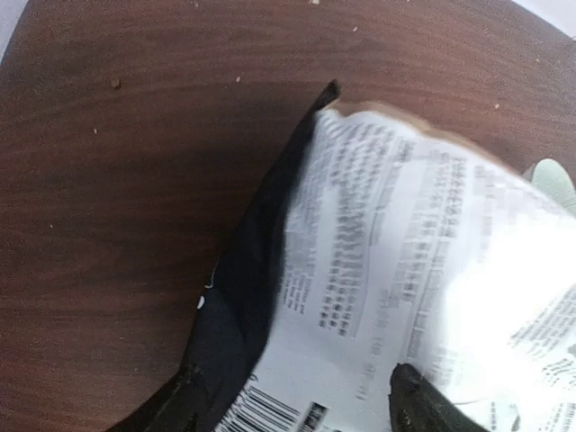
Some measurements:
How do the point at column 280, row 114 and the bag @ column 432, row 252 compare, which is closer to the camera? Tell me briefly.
The bag @ column 432, row 252, I think.

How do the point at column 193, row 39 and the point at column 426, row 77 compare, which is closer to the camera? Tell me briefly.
The point at column 193, row 39, I think.

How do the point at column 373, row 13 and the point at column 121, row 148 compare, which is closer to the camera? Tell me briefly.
The point at column 121, row 148, I think.

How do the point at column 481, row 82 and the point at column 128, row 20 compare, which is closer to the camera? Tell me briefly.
The point at column 128, row 20, I think.

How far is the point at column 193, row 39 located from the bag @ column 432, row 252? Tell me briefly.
Estimated: 27 centimetres.

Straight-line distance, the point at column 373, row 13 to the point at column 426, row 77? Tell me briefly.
They're about 10 centimetres apart.

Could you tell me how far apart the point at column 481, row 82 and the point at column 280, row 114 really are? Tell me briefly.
roughly 27 centimetres

